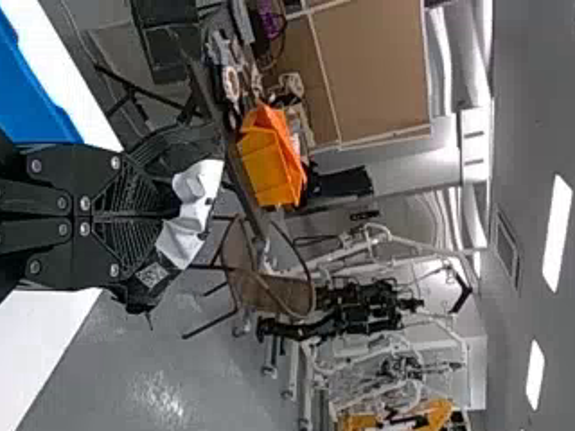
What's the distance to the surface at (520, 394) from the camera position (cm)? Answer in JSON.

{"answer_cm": 568}

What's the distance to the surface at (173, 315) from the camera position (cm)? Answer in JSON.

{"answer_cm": 219}

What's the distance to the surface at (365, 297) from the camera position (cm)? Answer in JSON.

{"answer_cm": 303}

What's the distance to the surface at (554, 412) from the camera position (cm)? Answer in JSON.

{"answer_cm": 458}

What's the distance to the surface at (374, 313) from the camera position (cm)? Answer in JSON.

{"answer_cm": 305}

